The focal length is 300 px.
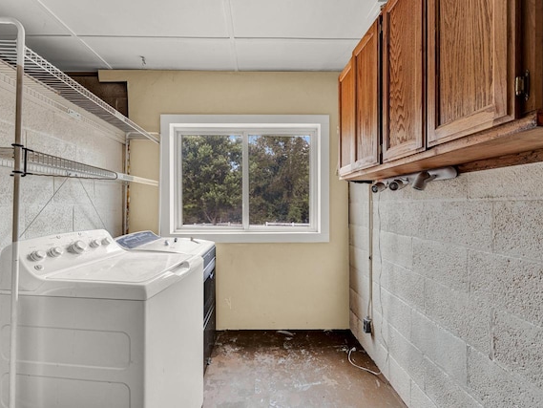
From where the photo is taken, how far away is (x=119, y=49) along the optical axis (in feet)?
7.26

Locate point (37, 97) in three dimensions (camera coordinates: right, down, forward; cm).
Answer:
(-132, -60, 164)

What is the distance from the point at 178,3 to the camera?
1.71 m

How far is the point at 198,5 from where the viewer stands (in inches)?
68.1

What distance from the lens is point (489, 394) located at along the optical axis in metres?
1.16

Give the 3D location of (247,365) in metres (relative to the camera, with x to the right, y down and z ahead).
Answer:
(-0.18, 1.18, 2.18)

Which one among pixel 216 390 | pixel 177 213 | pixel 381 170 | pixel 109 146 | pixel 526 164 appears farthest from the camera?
pixel 177 213

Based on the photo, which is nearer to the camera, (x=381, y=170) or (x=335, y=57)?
(x=381, y=170)

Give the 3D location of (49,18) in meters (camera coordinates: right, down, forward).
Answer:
(-1.39, -1.15, 1.81)

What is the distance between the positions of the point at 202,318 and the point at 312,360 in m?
0.97

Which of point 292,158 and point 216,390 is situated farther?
point 292,158

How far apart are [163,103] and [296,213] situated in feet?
5.15

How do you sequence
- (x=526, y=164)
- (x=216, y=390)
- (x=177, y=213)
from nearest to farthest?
(x=526, y=164)
(x=216, y=390)
(x=177, y=213)

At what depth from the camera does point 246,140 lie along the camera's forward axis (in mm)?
2817

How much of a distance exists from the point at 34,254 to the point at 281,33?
75.6 inches

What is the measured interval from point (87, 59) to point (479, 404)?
3.23 m

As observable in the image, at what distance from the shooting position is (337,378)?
6.76 ft

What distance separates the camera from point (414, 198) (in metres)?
1.69

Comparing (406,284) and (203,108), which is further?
(203,108)

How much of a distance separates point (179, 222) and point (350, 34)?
6.81 feet

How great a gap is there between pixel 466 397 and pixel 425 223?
2.54 feet

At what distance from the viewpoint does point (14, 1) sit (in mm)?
1638

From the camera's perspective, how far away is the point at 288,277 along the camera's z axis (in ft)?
8.84
